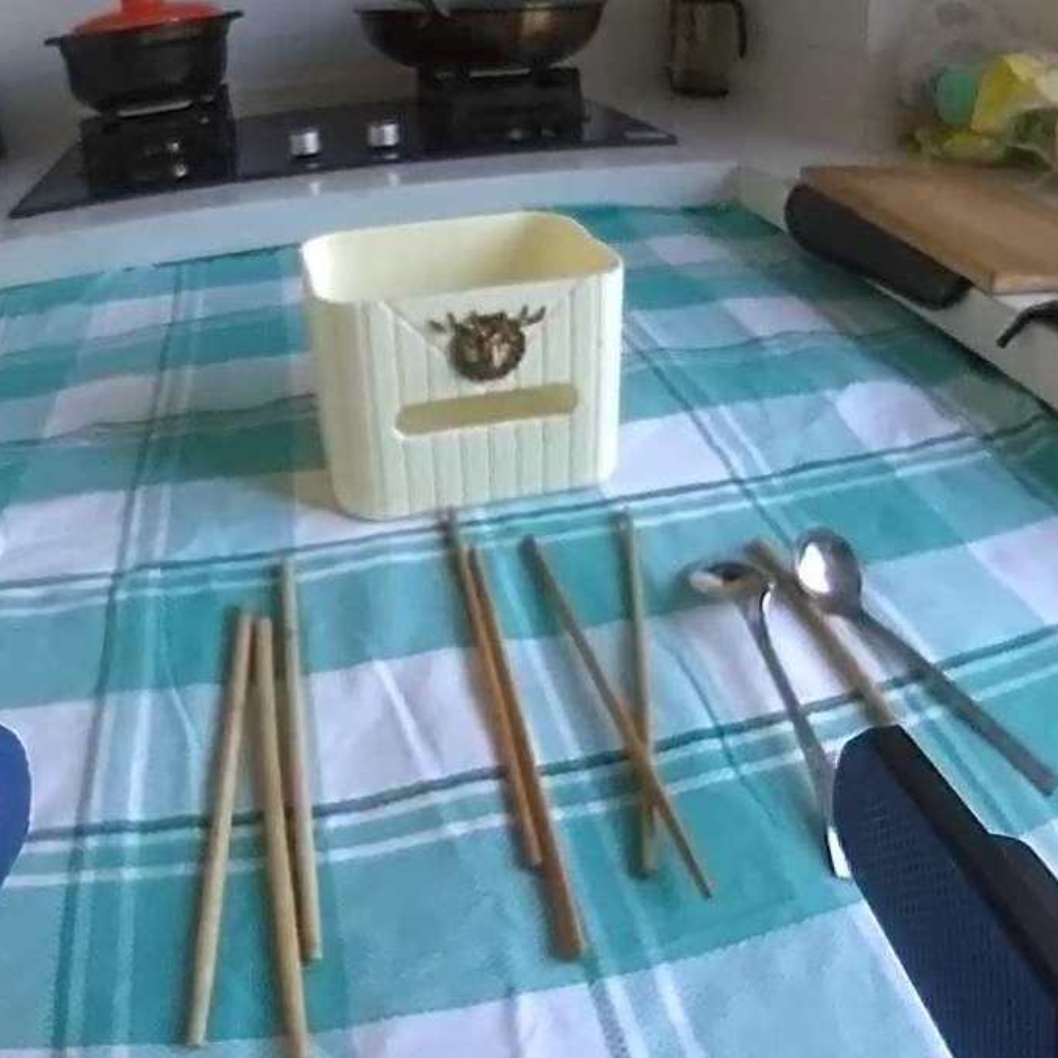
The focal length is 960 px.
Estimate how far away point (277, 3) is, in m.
1.323
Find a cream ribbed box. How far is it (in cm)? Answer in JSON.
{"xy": [464, 344], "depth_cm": 47.1}
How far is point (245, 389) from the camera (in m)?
0.663
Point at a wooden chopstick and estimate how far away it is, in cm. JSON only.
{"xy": [637, 750], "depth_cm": 35.1}
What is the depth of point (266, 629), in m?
0.438
